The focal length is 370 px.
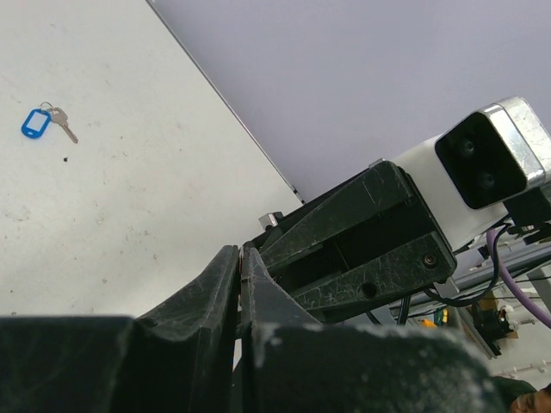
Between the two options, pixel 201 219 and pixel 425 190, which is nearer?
pixel 425 190

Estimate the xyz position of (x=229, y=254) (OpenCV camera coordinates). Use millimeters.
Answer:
(-17, 17, 132)

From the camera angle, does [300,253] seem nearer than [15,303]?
Yes

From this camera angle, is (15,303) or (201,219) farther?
(201,219)

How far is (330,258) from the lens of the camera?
198 millimetres

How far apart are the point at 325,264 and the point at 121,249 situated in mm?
318

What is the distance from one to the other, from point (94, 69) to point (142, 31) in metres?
0.192

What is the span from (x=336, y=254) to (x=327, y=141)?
0.651 meters

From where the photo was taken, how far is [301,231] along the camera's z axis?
18.5 cm

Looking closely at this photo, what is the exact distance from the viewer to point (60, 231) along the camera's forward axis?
15.32 inches

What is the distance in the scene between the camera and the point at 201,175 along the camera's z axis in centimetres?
61.6

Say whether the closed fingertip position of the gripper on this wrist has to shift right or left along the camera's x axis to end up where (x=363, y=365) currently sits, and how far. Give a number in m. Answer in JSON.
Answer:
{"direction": "right", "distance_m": 0.021}

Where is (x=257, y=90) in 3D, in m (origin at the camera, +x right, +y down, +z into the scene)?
(-0.040, -0.256, 0.828)

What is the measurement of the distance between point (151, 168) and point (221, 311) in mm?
486

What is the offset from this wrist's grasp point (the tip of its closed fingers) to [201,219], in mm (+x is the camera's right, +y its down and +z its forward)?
(-99, 2, 417)

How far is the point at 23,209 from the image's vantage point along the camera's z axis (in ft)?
1.217

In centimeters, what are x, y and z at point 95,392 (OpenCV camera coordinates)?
(-1.5, 1.5, 3.0)

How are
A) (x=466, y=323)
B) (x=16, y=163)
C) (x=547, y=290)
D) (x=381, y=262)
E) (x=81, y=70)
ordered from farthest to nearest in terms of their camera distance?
(x=466, y=323), (x=547, y=290), (x=81, y=70), (x=16, y=163), (x=381, y=262)

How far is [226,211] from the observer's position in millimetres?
618

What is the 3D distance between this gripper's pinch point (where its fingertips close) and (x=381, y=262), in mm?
73

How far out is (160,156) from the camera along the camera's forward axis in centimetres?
56.3

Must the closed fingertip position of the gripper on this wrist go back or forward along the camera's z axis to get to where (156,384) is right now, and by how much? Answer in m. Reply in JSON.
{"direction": "back", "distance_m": 0.103}

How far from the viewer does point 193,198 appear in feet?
1.880

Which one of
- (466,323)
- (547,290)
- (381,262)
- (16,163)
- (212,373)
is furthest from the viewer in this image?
(466,323)

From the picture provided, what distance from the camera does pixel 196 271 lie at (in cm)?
50.8

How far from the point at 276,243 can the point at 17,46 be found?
1.616 feet

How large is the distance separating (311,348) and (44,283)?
399 mm
